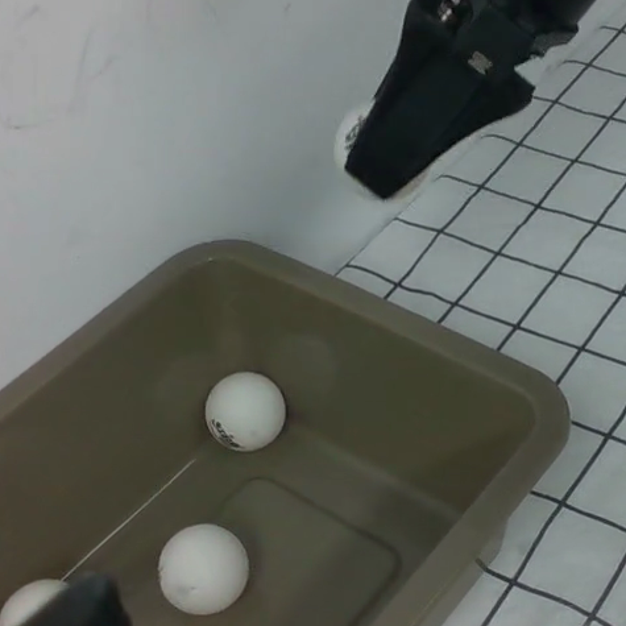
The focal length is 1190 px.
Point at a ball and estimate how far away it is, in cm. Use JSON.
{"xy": [204, 556], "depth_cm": 52.6}
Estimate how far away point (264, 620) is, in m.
0.54
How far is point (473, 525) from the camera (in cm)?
45.3
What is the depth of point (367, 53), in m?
0.66
